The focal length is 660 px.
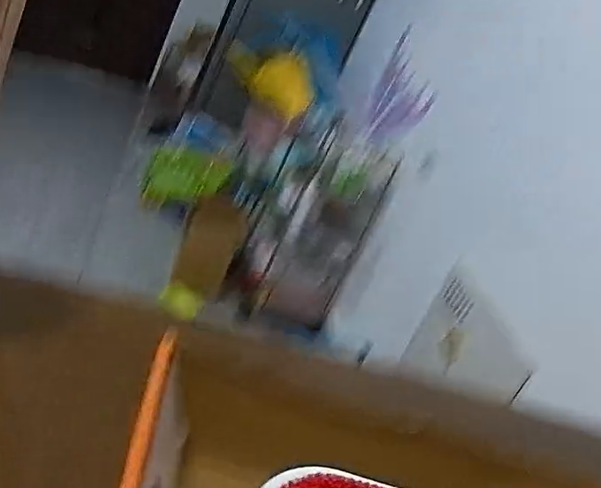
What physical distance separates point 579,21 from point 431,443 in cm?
133.2

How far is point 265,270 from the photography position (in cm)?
213.5

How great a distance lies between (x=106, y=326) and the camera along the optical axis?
443 millimetres

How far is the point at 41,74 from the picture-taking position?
158.38 inches

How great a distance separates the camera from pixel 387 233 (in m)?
1.957

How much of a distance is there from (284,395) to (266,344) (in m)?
0.161

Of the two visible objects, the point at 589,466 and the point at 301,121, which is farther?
the point at 301,121

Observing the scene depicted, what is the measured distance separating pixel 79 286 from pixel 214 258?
162.4 cm

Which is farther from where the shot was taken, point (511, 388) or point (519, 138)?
point (519, 138)

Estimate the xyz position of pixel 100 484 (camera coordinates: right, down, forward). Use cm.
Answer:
(-10.4, 11.9, 31.1)

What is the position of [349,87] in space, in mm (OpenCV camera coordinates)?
(199, -657, 2709)

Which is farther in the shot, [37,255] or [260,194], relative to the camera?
[260,194]

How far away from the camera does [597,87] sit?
1.267 meters

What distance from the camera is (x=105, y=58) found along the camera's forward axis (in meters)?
4.356

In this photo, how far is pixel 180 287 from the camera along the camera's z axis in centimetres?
209.9

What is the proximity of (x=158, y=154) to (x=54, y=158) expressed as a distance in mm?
518

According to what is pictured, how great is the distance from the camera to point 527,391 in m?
1.167

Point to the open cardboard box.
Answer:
(171,468)
